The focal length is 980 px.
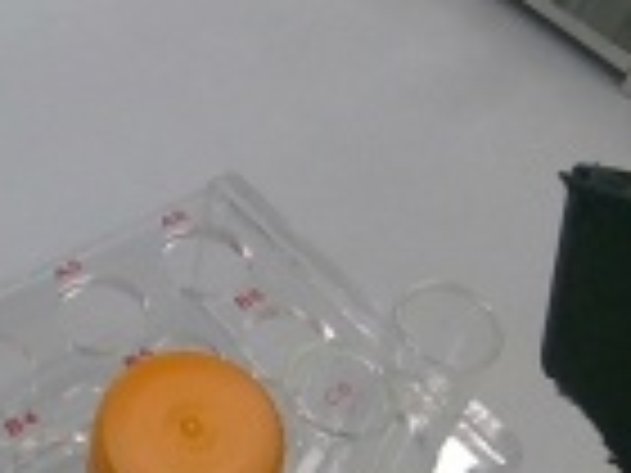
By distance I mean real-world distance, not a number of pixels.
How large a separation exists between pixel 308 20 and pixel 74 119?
0.10 meters

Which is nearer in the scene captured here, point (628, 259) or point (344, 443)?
point (628, 259)

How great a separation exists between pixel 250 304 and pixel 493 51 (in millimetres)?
218

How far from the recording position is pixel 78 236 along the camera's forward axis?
0.909 ft

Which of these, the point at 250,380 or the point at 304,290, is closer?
the point at 250,380

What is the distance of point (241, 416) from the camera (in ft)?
0.35

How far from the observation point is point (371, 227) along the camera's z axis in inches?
11.90

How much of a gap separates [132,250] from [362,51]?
19.4cm

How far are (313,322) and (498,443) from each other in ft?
0.12

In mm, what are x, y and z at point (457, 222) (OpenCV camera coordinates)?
(41, -4, 310)

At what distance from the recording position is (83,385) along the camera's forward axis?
16.6cm

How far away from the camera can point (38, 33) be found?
33.6 cm

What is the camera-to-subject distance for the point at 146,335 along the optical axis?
17.6cm

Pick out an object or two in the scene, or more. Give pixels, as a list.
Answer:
- clear plastic rack (60,313)

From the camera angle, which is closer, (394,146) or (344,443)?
(344,443)

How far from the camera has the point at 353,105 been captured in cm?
33.9

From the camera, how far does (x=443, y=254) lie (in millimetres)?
300

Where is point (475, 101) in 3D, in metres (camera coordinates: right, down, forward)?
(0.053, -0.047, 0.352)
